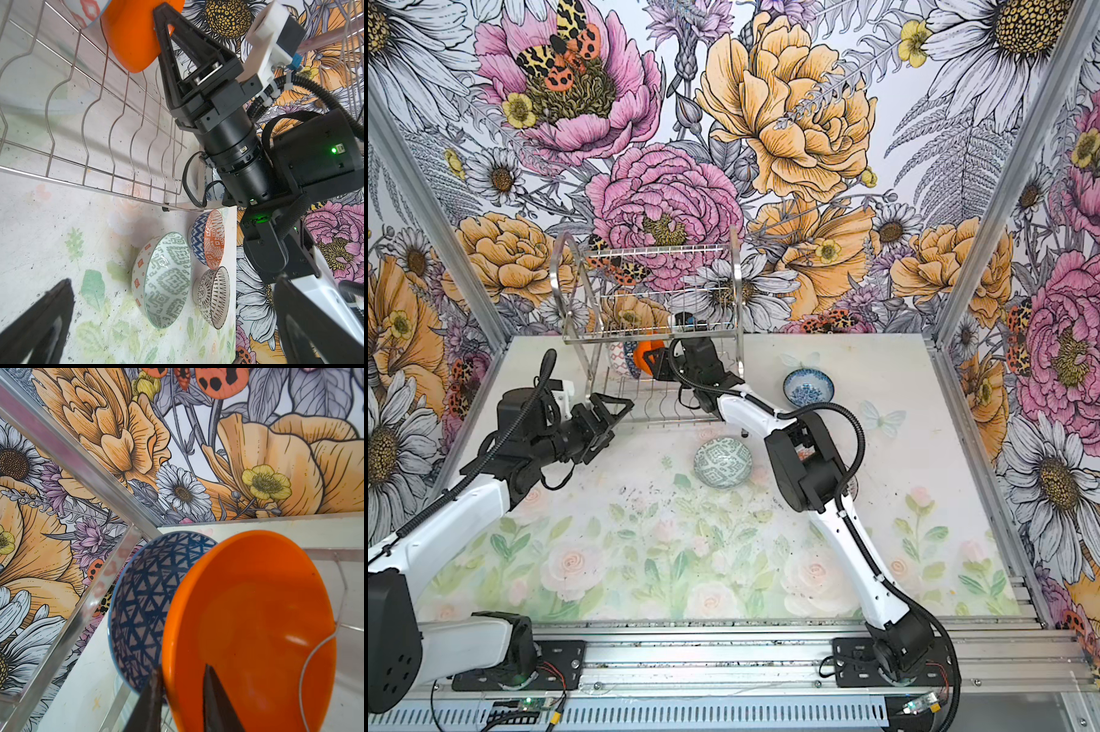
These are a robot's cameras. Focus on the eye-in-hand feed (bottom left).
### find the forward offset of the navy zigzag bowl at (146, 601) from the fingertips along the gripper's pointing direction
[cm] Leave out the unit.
5

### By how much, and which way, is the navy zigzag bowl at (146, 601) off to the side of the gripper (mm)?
left 22

